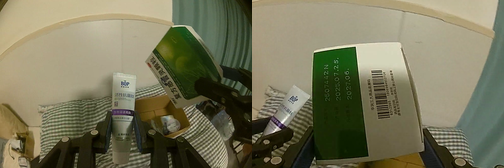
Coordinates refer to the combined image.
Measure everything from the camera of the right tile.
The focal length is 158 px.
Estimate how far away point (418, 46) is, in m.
0.469
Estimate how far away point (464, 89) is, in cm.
50.5
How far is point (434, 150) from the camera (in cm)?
8.5
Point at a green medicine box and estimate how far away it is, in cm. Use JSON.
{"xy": [363, 102], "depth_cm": 10.2}
